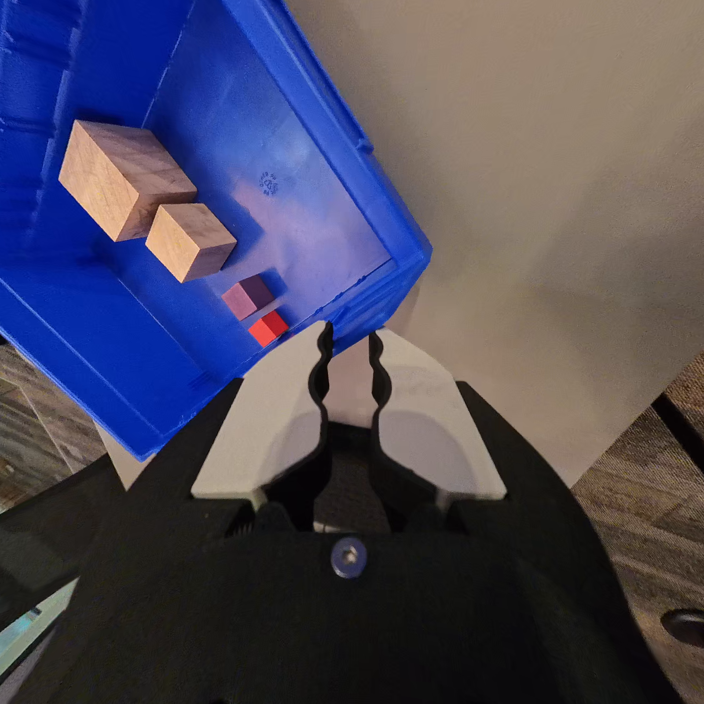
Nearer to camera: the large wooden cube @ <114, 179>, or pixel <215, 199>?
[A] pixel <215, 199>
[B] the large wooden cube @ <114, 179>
[B]
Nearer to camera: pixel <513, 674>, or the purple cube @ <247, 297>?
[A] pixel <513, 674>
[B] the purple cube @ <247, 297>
[A]
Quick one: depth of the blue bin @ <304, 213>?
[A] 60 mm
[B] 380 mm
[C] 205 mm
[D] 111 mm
[C]
